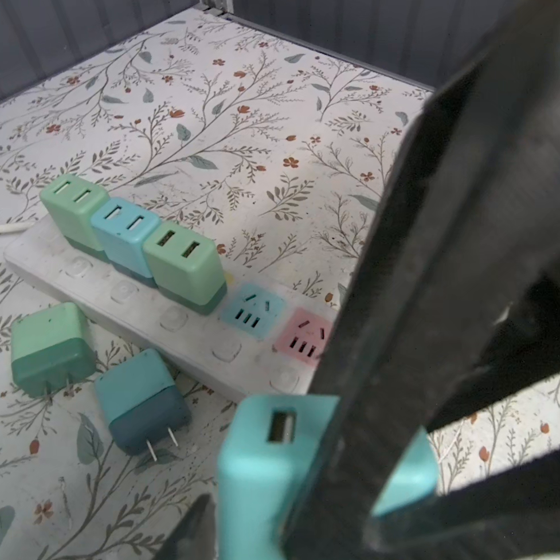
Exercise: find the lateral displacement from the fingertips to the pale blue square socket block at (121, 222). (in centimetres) left: 11.7
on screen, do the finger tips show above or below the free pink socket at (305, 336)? below
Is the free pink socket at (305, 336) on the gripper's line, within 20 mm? no
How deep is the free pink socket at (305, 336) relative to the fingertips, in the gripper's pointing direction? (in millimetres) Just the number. 152
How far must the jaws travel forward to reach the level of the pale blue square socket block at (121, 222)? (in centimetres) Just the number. 17.2
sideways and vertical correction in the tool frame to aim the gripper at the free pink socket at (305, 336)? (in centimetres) left: 0.4, down: 4.7
